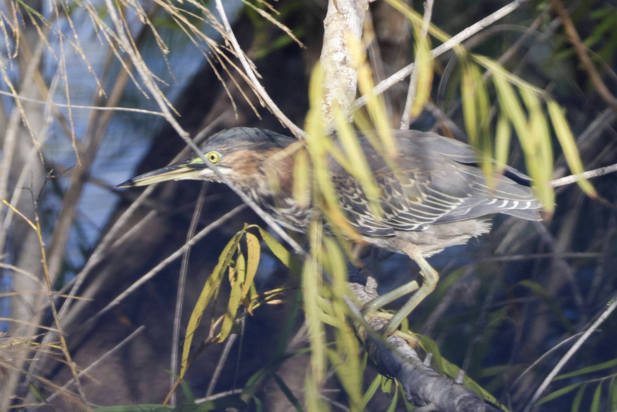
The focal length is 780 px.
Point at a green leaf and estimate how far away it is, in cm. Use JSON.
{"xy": [207, 297], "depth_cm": 59.9}
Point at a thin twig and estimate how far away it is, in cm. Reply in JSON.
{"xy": [182, 289], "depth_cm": 66.0}
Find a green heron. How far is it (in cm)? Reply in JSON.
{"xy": [405, 198], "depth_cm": 65.7}
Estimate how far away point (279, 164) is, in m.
0.670
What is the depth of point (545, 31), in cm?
70.1
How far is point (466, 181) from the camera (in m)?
0.658
